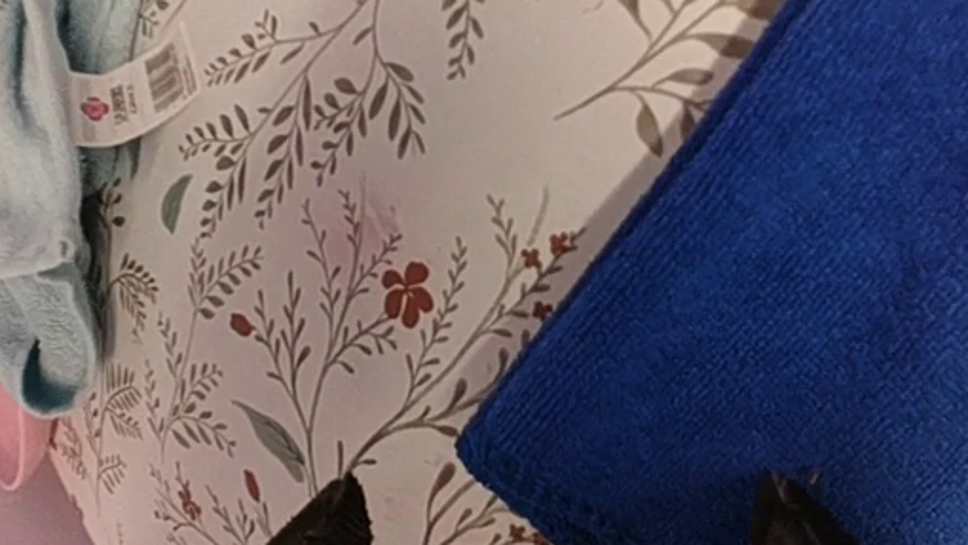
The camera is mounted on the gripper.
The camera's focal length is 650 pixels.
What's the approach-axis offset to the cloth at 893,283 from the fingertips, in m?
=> Estimated 0.013 meters.
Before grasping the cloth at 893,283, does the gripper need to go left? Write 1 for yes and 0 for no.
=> 0
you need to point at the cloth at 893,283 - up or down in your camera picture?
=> Camera frame says up.
